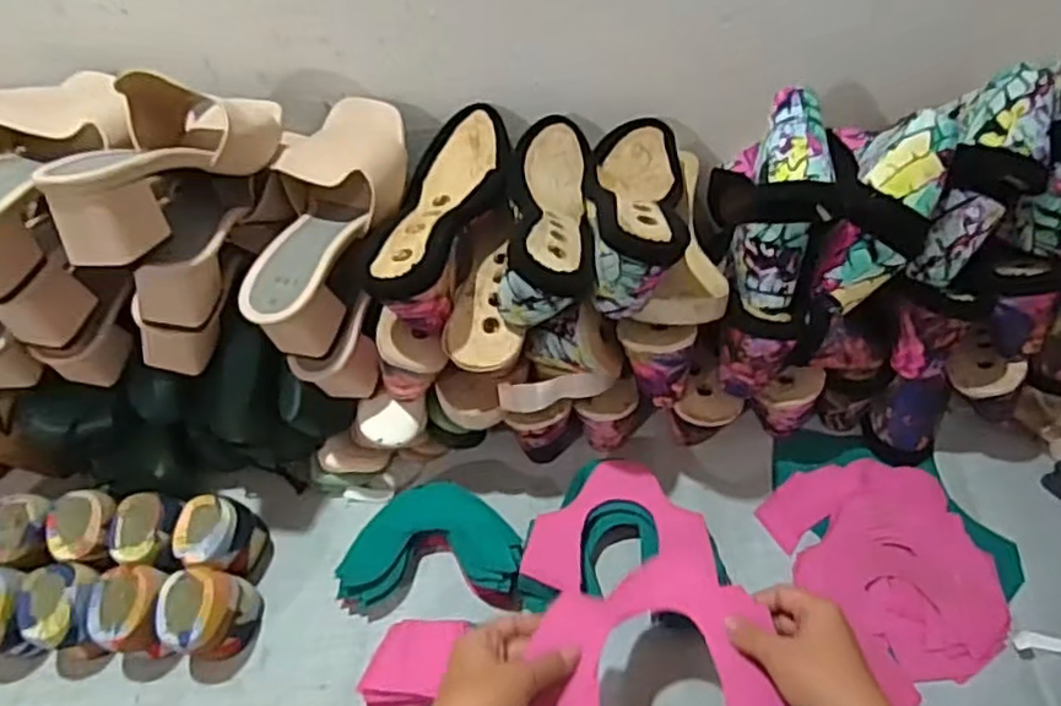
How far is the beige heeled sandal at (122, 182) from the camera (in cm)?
55.5
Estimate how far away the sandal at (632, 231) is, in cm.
62.2
